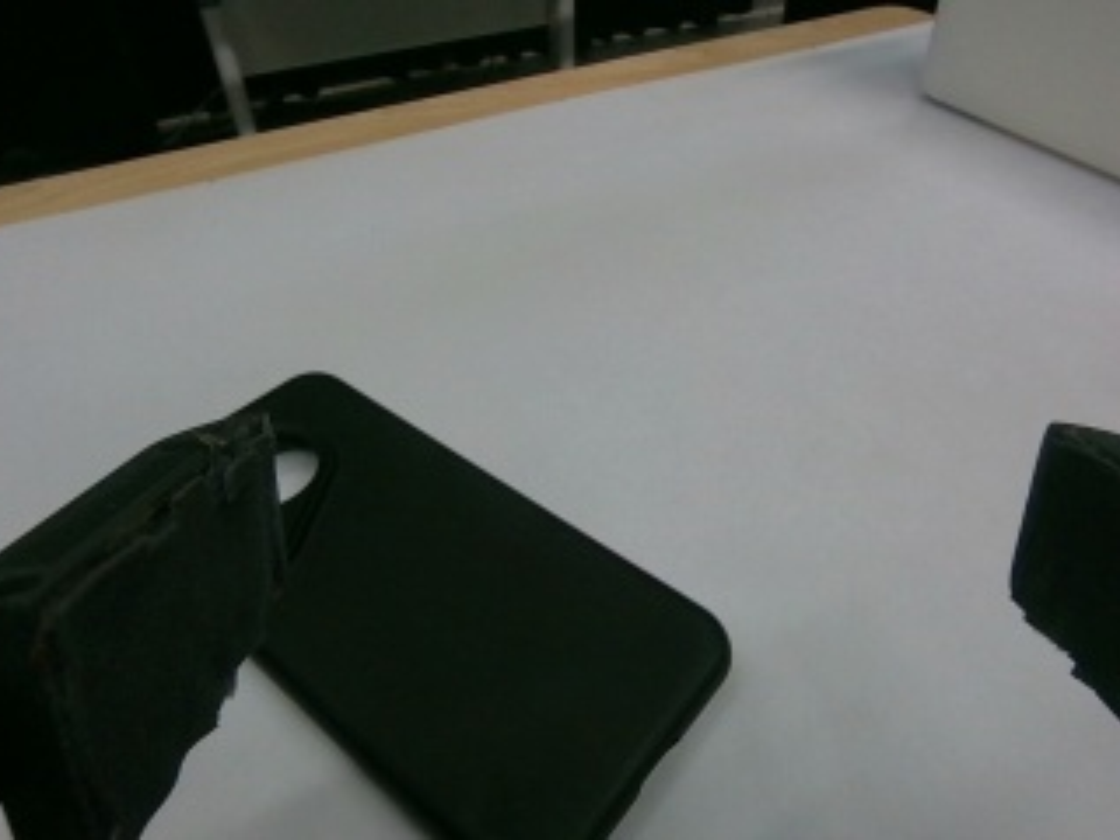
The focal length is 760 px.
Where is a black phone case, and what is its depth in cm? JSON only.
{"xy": [509, 670], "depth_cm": 17.1}
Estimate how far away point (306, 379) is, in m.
0.248
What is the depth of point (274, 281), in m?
0.300
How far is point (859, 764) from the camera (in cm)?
16.5
